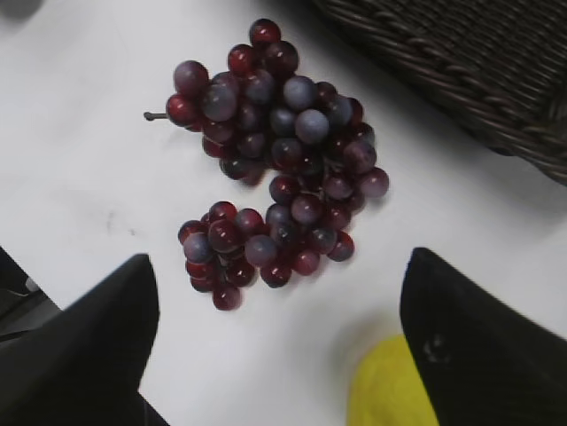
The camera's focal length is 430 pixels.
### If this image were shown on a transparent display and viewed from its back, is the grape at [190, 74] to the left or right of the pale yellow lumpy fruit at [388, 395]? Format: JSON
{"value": "right"}

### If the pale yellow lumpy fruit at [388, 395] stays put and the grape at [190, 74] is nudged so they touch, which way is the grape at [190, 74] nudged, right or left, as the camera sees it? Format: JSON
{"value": "right"}

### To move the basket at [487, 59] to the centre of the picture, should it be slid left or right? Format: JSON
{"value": "left"}

